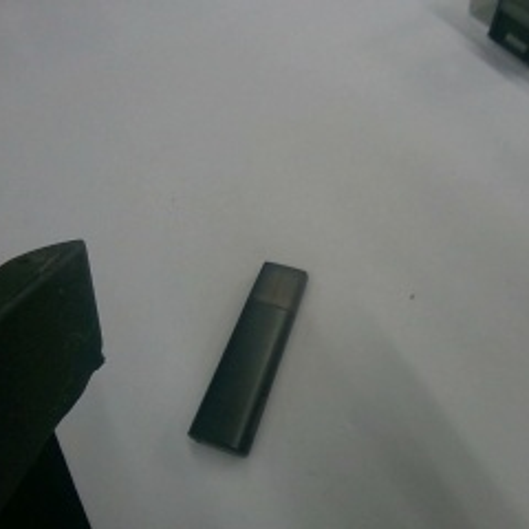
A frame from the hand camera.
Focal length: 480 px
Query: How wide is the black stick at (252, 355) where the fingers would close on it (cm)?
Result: Approximately 1.7 centimetres.
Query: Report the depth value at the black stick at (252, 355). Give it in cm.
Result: The black stick at (252, 355) sits about 14.6 centimetres away.
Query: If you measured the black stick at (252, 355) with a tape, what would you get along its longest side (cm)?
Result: Around 6.1 centimetres, longest side.
